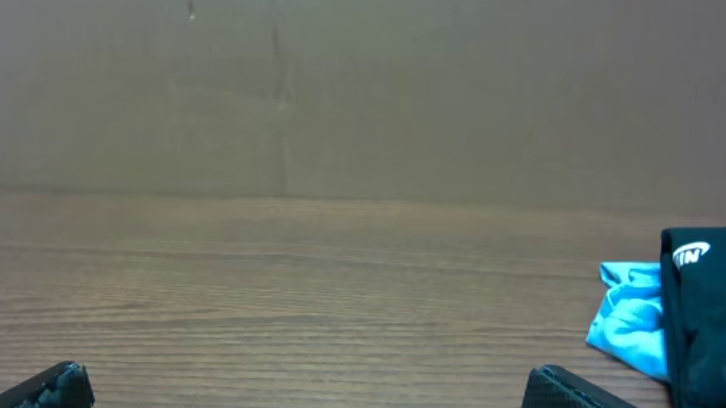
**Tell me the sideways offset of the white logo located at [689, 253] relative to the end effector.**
Maybe 11.4 in to the right.

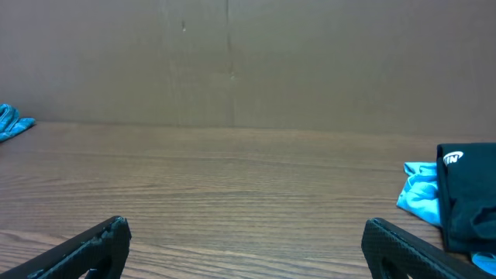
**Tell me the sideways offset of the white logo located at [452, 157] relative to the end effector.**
Maybe 11.4 in to the right.

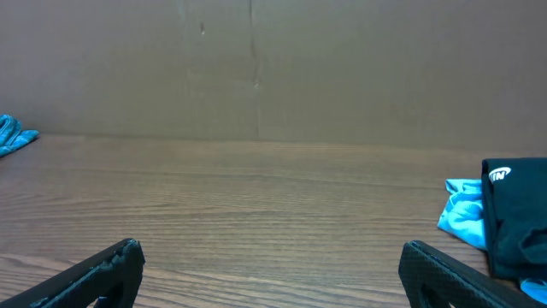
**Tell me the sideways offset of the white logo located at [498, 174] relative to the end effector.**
Maybe 11.4 in to the right.

